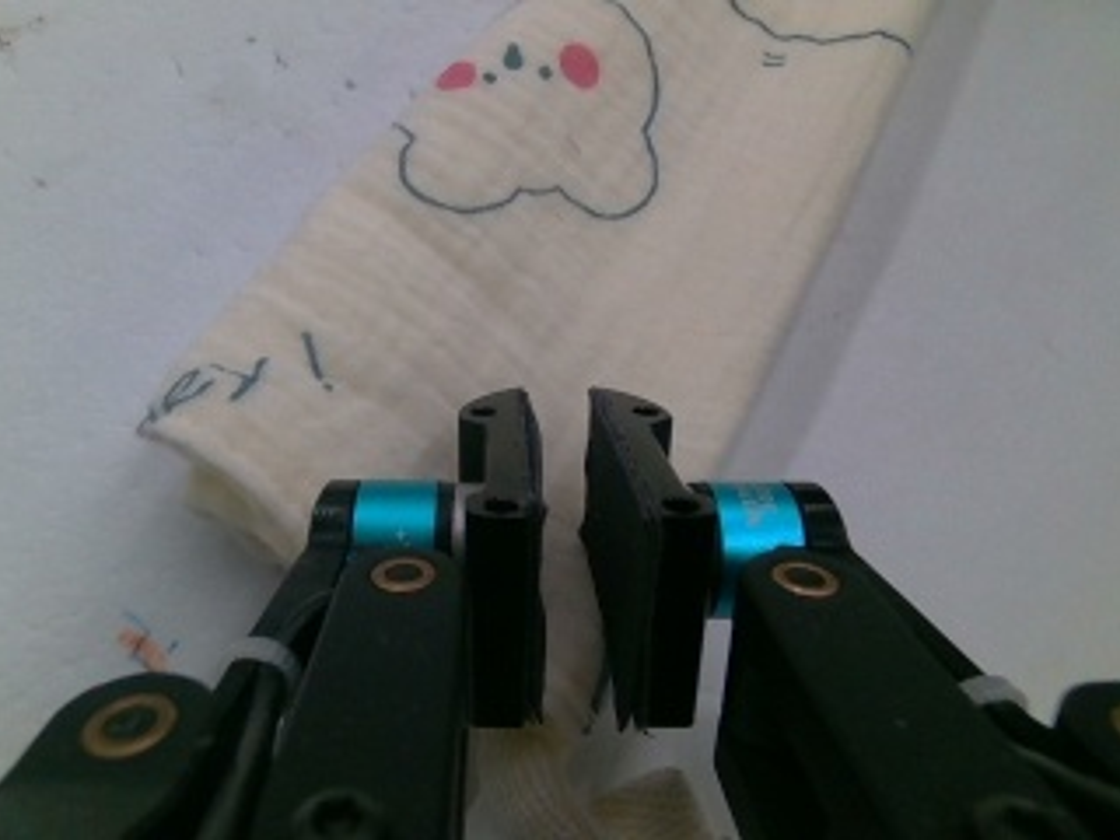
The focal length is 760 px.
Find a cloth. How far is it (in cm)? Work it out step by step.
Position in the image: (561, 243)
Endpoints: (277, 255), (738, 423)
Apparent size = √((738 − 277)² + (423 − 255)²) = 491 px
Real size ≈ 7.3 cm
Depth = focal length × real size ÷ apparent size = 760 × 7.3 ÷ 491 = 11.3 cm
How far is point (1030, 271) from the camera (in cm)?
15.5
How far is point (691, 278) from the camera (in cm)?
13.4
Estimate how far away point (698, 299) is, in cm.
13.2
